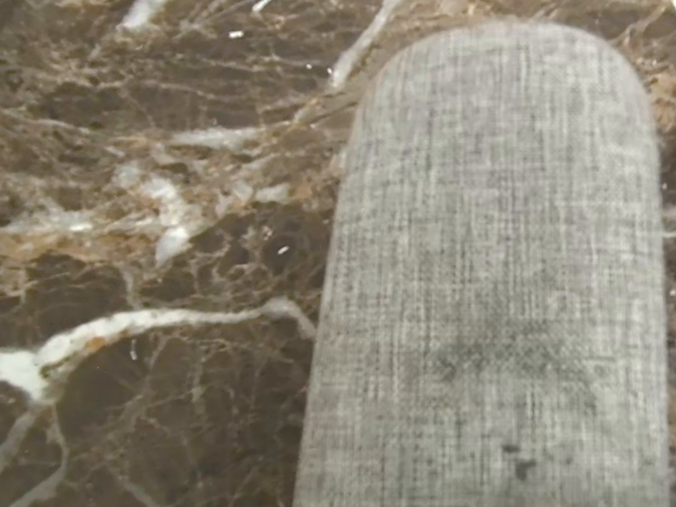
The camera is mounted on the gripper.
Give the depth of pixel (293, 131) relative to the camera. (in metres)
Approximately 0.142 m.

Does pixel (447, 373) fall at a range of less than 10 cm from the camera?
yes

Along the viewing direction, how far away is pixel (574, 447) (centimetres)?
Maybe 7.7 cm.

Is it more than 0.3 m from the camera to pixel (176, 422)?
no

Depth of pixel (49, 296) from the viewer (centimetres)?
14.1 cm, roughly.

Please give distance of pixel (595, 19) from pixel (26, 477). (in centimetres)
About 16.3 cm apart.

